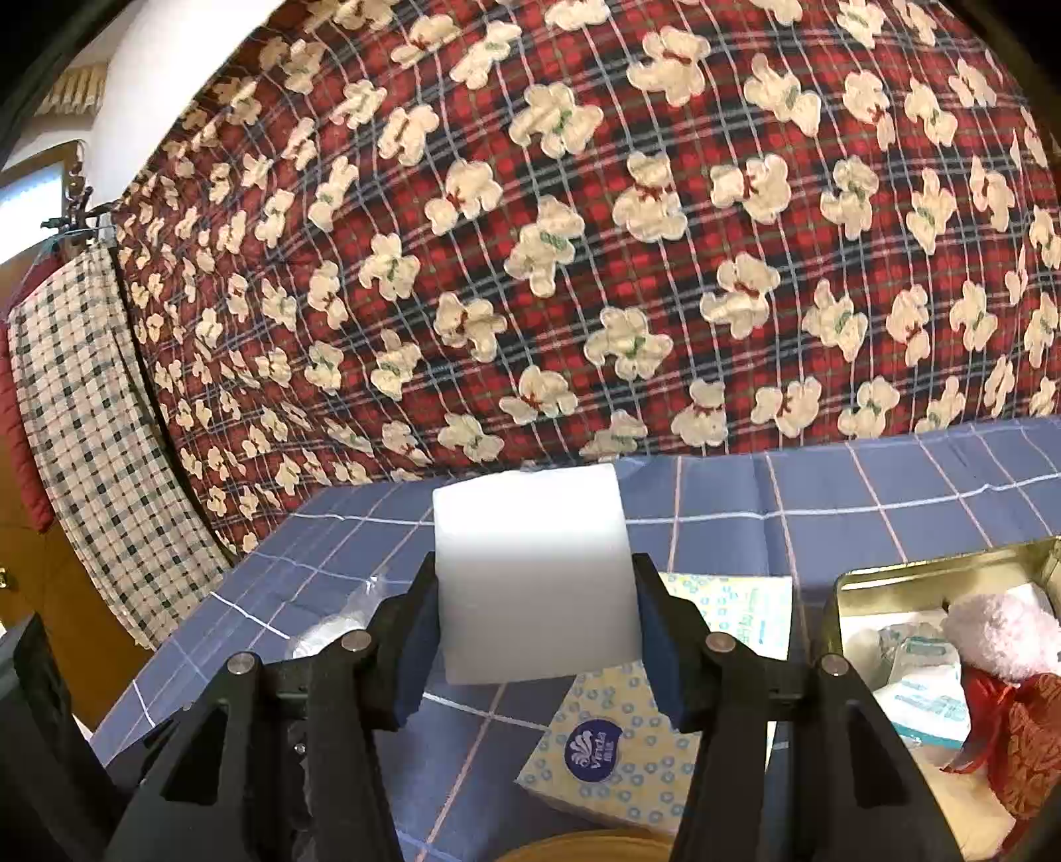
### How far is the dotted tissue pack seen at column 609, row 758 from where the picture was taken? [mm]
Estimated at 118 millimeters.

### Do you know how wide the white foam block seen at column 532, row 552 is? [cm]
I'd estimate 5.0 centimeters.

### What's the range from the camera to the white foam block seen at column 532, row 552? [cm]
Roughly 10.1 centimeters.

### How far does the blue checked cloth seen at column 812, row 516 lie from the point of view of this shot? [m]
The blue checked cloth seen at column 812, row 516 sits about 0.256 meters away.

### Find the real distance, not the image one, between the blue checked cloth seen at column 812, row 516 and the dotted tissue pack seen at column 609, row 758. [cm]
Around 23.9 centimeters, point to point.

